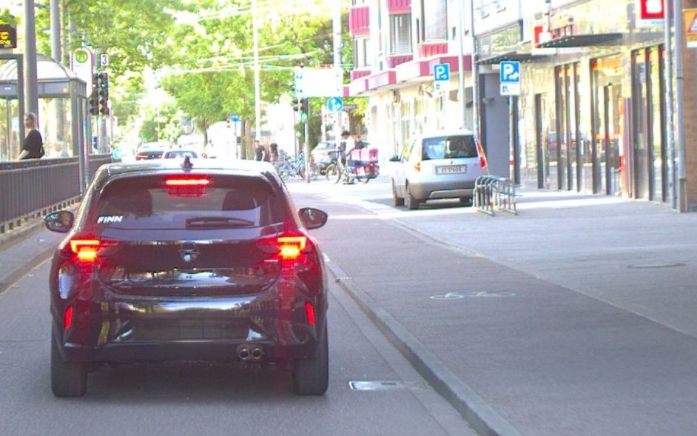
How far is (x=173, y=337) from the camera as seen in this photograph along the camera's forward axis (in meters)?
14.4

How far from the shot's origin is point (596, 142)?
2331 inches

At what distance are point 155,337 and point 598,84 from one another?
4401cm

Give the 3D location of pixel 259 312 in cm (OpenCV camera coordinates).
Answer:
(-51, 54, 1451)

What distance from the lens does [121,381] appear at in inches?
589

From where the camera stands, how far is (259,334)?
1446 centimetres

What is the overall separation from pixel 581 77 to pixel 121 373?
1837 inches

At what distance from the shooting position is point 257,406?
50.7ft

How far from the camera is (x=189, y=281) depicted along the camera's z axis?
14.5m

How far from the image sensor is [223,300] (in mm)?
14431

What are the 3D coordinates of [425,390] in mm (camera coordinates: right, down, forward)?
(495, 1109, 16520)

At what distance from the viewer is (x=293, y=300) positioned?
14.6m

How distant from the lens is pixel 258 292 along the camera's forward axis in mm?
14476

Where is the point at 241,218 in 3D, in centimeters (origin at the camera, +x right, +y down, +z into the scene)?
(-63, 0, 1488)

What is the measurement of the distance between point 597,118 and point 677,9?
12.1m
